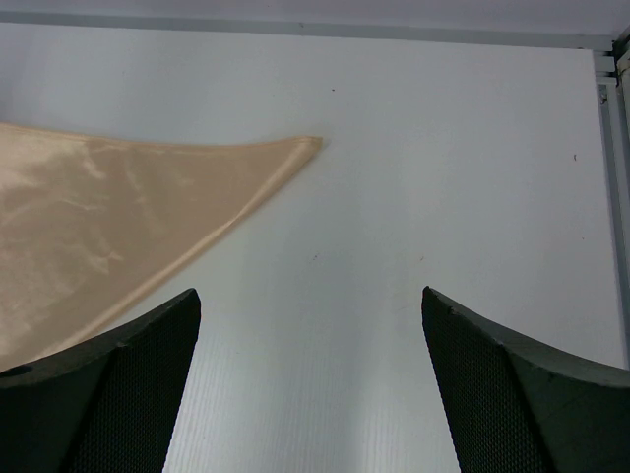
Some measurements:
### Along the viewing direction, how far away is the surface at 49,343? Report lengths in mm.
Relative to the camera, the surface at 49,343 sits at a depth of 380 millimetres.

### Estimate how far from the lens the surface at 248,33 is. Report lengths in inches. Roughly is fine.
The distance between the lens and the surface at 248,33 is 19 inches.

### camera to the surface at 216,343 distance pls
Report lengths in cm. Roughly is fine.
The camera is separated from the surface at 216,343 by 37 centimetres.

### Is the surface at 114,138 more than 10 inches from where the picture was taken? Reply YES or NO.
YES.

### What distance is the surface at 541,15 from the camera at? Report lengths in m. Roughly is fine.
In camera coordinates, the surface at 541,15 has a depth of 0.44 metres.

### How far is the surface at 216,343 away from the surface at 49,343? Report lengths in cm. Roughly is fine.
From the surface at 216,343 to the surface at 49,343 it is 17 centimetres.

